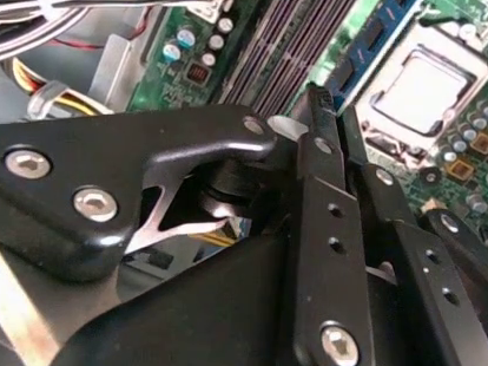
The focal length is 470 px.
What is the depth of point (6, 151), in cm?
7.4
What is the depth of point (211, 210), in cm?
11.2
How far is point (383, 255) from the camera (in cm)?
10.2
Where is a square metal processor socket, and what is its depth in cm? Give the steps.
Location: (430, 76)
Edges: (383, 135), (460, 40)
Size in the image = √((460 − 383)² + (135 − 40)²) = 122 px
Physical size ≈ 5.6 cm
Distance = focal length × physical size / size in the image = 470 × 5.6 / 122 = 21.6 cm
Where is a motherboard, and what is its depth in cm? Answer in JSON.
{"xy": [481, 10], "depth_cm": 20.3}
